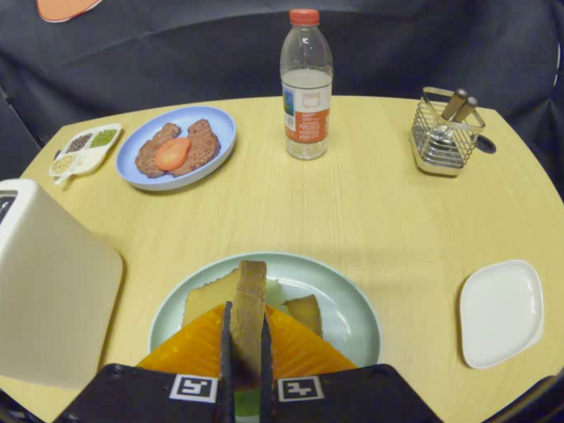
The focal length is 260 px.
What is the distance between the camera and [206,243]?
29.7cm

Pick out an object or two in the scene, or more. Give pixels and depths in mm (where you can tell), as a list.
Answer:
- blue plate (211, 126): 427 mm
- small divided dish (87, 149): 407 mm
- white toaster (28, 286)
- pale green plate (351, 303): 225 mm
- wooden table (375, 205): 319 mm
- water bottle (307, 87)

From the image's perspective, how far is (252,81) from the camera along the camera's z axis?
1.901 feet

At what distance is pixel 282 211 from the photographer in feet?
1.06

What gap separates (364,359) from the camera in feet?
0.62

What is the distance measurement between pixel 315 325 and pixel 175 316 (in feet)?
0.44

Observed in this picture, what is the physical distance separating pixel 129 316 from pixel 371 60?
0.74m

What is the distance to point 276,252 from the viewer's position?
0.819 ft

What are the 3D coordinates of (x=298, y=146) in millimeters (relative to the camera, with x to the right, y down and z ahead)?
(25, -103, 358)

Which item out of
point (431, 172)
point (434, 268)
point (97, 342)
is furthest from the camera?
point (431, 172)

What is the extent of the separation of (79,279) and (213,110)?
387 millimetres

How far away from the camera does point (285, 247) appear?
0.949 feet

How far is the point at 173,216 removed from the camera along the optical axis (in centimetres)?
32.4

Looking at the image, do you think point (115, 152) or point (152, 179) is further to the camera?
point (115, 152)

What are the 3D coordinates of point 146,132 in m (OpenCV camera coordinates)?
(-0.247, -0.165, 0.418)

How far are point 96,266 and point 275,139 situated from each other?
13.21 inches

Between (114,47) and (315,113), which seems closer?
(315,113)

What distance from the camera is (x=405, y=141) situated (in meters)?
0.40
